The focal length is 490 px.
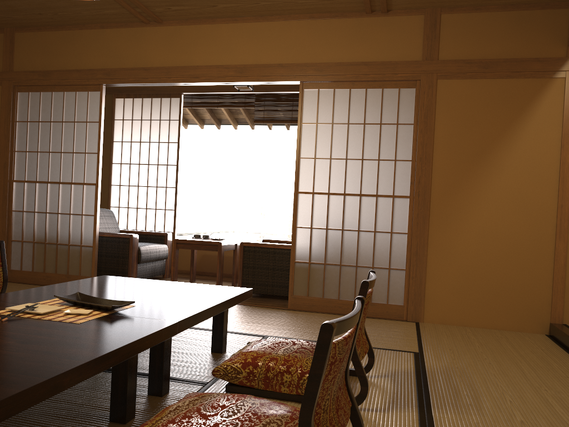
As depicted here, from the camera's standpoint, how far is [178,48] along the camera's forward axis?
4.44 meters

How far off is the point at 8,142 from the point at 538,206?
4830 millimetres

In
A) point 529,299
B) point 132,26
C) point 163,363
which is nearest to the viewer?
point 163,363

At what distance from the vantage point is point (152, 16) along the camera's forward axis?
431 cm

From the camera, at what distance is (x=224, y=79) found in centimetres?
433

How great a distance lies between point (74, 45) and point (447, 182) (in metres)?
3.65

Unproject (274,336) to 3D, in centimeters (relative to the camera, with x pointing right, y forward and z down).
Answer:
(-6, 325, 74)

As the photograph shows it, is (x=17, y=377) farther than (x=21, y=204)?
No

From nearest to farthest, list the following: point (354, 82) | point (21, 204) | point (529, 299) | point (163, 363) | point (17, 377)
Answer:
point (17, 377) → point (163, 363) → point (529, 299) → point (354, 82) → point (21, 204)

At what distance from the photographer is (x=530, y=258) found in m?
3.76

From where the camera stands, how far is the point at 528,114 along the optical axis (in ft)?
12.3

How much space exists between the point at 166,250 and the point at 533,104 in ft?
12.9

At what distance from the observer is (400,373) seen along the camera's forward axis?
8.52 feet

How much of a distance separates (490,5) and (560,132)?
43.9 inches

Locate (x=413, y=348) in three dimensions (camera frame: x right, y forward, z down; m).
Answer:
(0.81, 3.11, 0.79)

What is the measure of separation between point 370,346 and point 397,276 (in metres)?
4.65

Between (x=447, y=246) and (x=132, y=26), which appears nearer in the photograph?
(x=447, y=246)

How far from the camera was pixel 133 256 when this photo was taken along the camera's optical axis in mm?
4963

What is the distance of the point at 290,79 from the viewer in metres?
4.18

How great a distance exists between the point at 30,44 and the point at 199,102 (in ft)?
6.67

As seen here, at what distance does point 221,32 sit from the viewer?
4337mm

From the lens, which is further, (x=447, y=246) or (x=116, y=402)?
(x=447, y=246)

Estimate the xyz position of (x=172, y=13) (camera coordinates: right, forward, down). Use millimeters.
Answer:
(-974, 4285, -1823)
